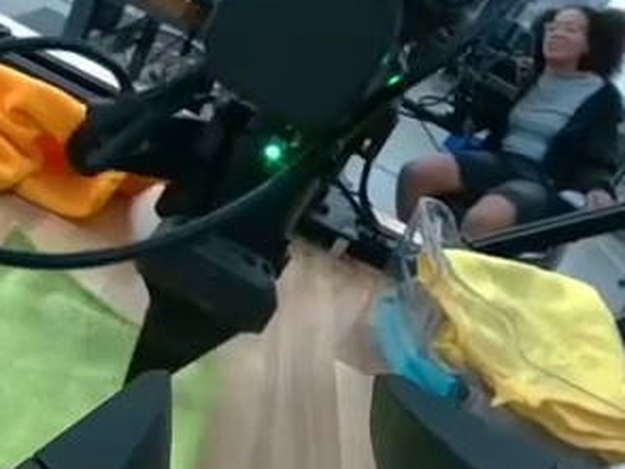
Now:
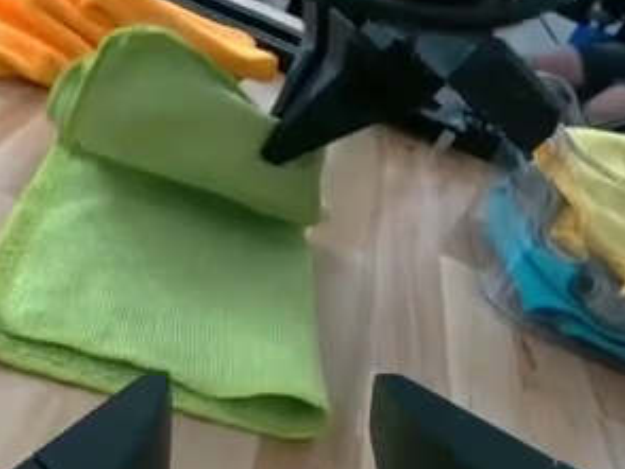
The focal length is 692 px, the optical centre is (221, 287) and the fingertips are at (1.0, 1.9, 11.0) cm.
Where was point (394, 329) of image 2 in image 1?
[293, 432]
